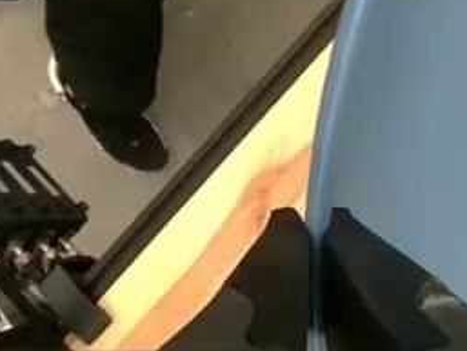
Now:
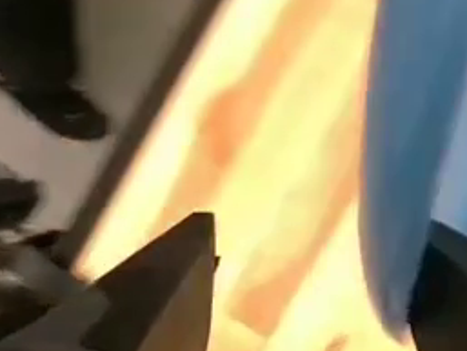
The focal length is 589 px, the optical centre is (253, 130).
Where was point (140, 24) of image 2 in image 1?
[218, 72]
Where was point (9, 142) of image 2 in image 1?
[73, 158]
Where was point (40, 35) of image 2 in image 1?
[123, 65]
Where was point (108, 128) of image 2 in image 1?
[167, 163]
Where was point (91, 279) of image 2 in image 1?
[114, 311]
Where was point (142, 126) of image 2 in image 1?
[193, 175]
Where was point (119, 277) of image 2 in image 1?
on the gripper
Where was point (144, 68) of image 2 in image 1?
[213, 113]
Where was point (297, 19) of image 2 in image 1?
hidden
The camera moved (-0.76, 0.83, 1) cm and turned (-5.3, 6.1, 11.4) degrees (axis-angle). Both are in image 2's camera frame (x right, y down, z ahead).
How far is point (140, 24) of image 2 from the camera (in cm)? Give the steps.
Same point in image 1: (218, 72)
Lens distortion: small
With the camera's turn undone = (218, 72) rotated by (5.3, -6.1, -11.4) degrees = (137, 30)
Disparity in y = 30 − 24 = 6 px, too small to triangulate
Depth ≈ 112.2 cm
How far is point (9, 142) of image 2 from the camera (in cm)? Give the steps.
Same point in image 1: (73, 158)
Lens distortion: small
With the camera's turn undone = (73, 158) rotated by (5.3, -6.1, -11.4) degrees = (7, 147)
Disparity in y = 147 − 142 = 5 px, too small to triangulate
Depth ≈ 113.4 cm
